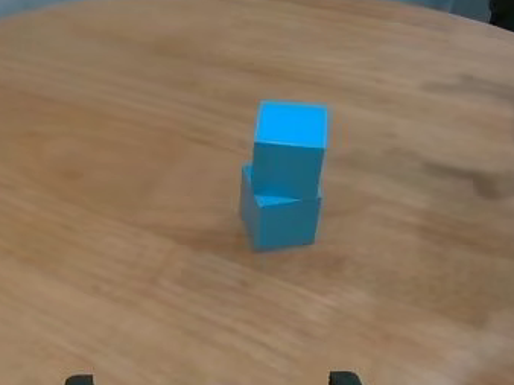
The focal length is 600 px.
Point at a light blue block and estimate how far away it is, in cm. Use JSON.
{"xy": [291, 130], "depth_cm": 25.3}
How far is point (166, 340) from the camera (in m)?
0.252
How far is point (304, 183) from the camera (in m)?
0.260
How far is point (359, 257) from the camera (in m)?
0.281
